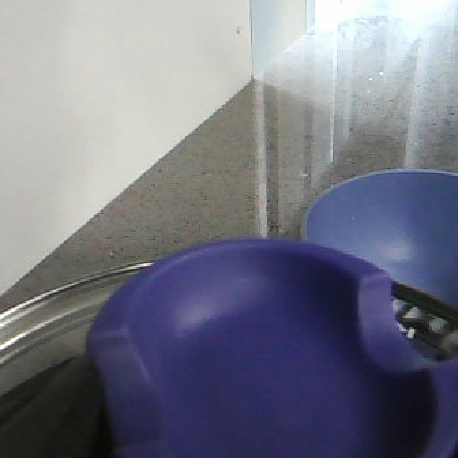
Q1. Would a 40 centimeters advance of the TCP along its approach vector fall short of the lighter blue bowl located at (451, 235)?
A1. No.

Q2. Could you tell me how far to the left or right the lighter blue bowl located at (451, 235) is from the fingers? (in centimetres)
A2. 11.9 centimeters to the right.

